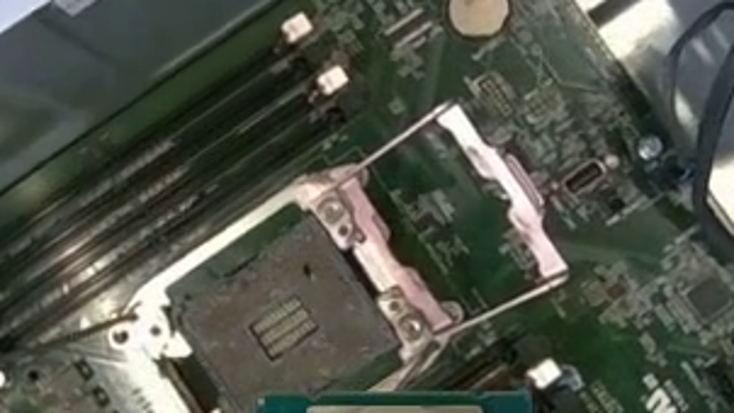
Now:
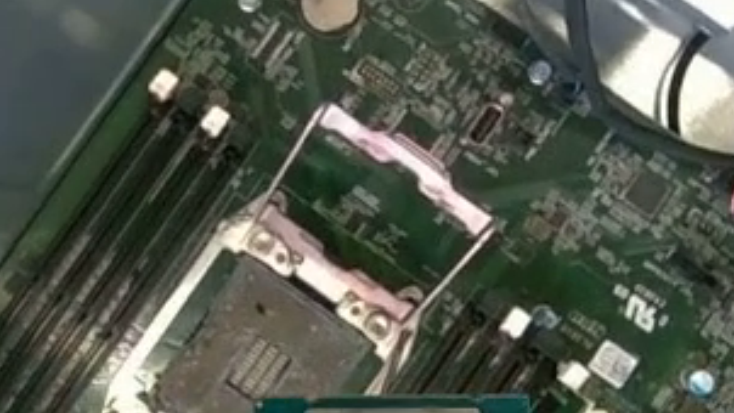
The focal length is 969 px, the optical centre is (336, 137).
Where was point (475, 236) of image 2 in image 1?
[542, 279]
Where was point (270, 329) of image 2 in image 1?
[309, 293]
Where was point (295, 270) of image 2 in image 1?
[353, 247]
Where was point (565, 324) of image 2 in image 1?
[585, 391]
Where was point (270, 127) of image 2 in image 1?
[377, 105]
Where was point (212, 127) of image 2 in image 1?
[327, 84]
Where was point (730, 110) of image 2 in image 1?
out of view
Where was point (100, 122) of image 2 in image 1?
[221, 41]
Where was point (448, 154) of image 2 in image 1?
[535, 192]
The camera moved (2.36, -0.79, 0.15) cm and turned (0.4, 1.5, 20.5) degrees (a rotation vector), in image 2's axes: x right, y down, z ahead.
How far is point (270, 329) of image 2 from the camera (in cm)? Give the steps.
In image 1: (309, 293)
Lens distortion: small
Corrected for the turn = (309, 293) rotated by (-0.4, -1.5, -20.5) degrees = (342, 304)
Parallax in x = 342 − 270 = 72 px
Pixels from centre = 342 − 336 = 6 px
Depth = (focal length × move right − pixels from centre × move ahead) ÷ parallax = (969 × 2.36 − 6 × 0.15) ÷ 72 = (2286.84 − 0.9) ÷ 72 = 2285.94 ÷ 72 = 31.7 cm
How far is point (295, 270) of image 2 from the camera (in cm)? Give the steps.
In image 1: (353, 247)
Lens distortion: small
Corrected for the turn = (353, 247) rotated by (-0.4, -1.5, -20.5) degrees = (367, 245)
Parallax in x = 367 − 295 = 72 px
Pixels from centre = 367 − 336 = 31 px
Depth = (focal length × move right − pixels from centre × move ahead) ÷ parallax = (969 × 2.36 − 31 × 0.15) ÷ 72 = (2286.84 − 4.65) ÷ 72 = 2282.19 ÷ 72 = 31.7 cm
